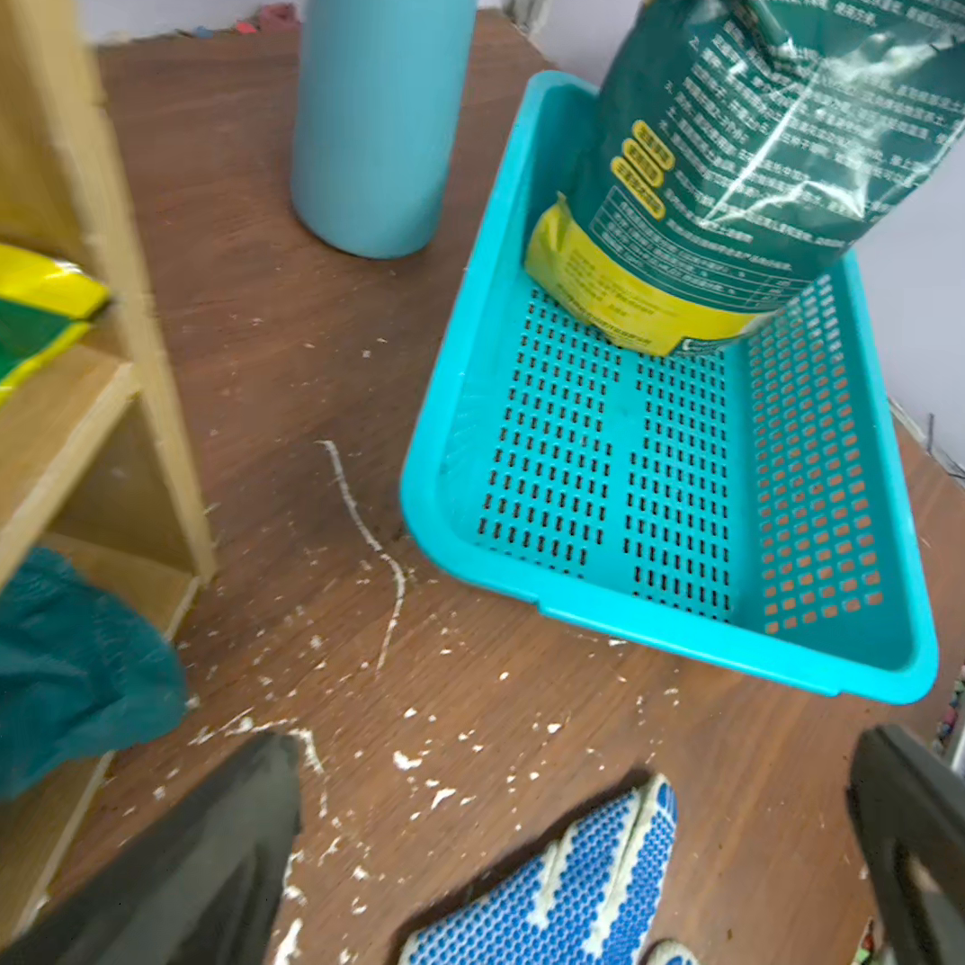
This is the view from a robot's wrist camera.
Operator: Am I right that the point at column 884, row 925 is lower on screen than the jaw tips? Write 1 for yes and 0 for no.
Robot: 1.
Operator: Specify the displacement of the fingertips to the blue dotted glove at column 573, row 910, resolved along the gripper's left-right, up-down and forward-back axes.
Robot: 0.4 centimetres right; 20.8 centimetres down; 8.1 centimetres forward.
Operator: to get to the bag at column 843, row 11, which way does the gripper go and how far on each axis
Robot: 12.8 centimetres right; 11.7 centimetres up; 26.6 centimetres forward.
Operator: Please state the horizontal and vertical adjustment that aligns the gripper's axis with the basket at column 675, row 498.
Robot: 7.5 centimetres right; 14.3 centimetres down.
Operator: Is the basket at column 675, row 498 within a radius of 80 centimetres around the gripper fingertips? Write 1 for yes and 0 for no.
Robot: 1
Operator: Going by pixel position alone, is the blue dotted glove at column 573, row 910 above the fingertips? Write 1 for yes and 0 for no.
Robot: 0.
